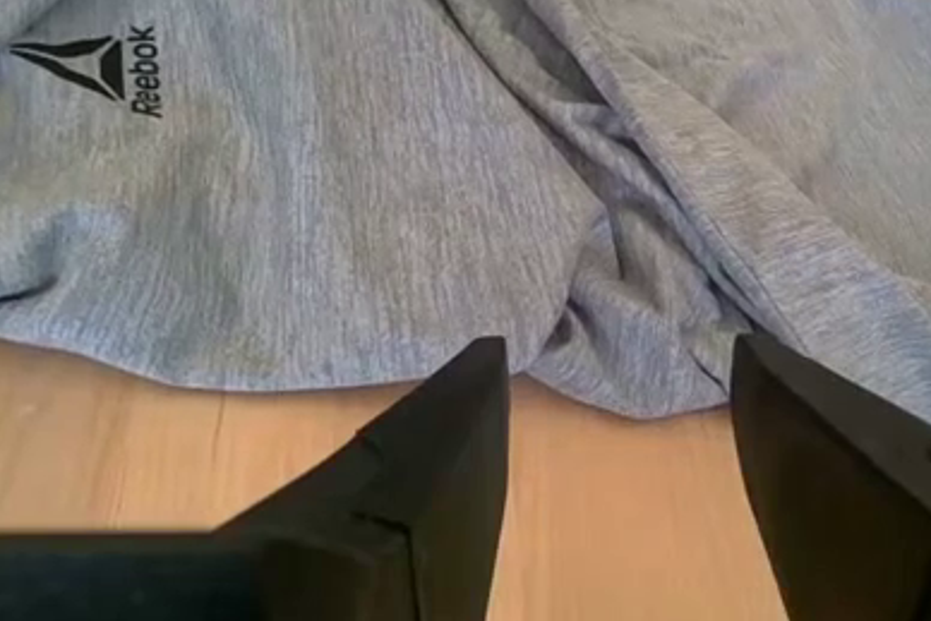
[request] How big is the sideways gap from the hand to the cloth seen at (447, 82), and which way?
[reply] Left: 43 mm
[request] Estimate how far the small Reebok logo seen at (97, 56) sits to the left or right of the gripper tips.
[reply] Left: 136 mm
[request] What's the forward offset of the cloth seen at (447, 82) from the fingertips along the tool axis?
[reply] Around 164 mm
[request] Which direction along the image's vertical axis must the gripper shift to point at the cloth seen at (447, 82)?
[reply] Up
